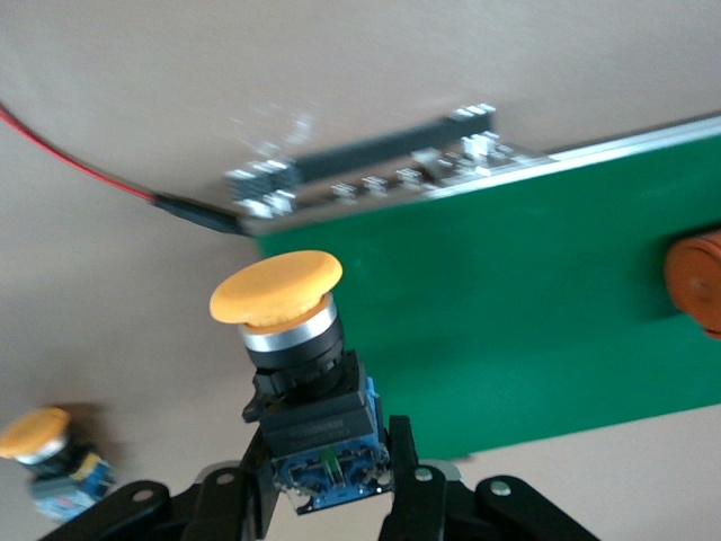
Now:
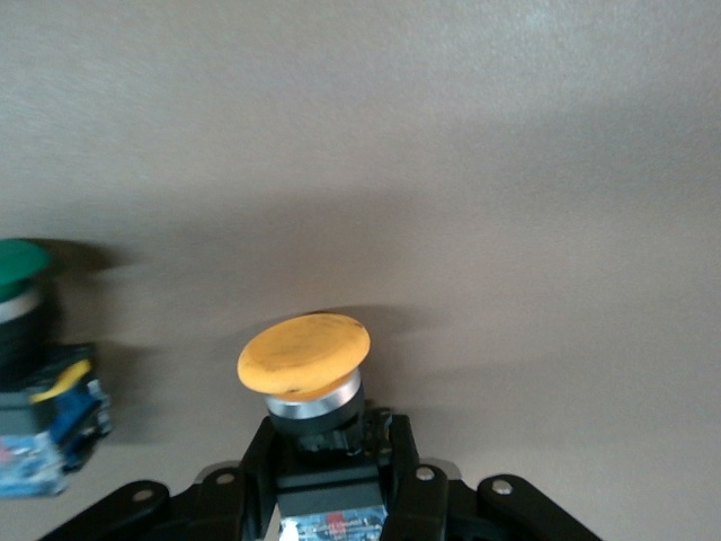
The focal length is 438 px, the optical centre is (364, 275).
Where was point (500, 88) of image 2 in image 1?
[94, 310]
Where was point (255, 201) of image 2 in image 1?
out of view
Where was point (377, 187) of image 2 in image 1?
[55, 351]
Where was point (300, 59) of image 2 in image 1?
out of view
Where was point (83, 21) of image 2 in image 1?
out of view
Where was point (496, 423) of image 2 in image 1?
[155, 445]
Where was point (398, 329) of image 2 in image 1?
[89, 408]
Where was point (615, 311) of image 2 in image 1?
[189, 393]
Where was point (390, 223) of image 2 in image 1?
[66, 365]
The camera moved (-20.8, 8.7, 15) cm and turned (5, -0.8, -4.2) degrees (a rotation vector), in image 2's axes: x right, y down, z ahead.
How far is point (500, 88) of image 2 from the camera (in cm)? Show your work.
In image 1: (94, 310)
Lens distortion: small
Corrected for the turn = (94, 310) rotated by (-5, 0.8, 4.2) degrees = (97, 329)
Disparity in x = 97 − 500 = -403 px
Pixels from centre = 97 − 364 = -267 px
Depth = (focal length × move right − pixels from centre × move ahead) / disparity = (438 × (-20.8) − (-267) × 15) / (-403) = (-9110.4 − (-4005)) / (-403) = -5105.4 / (-403) = 12.7 cm
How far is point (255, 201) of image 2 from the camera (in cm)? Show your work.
In image 1: out of view, so can't triangulate
Depth ≈ 13.4 cm
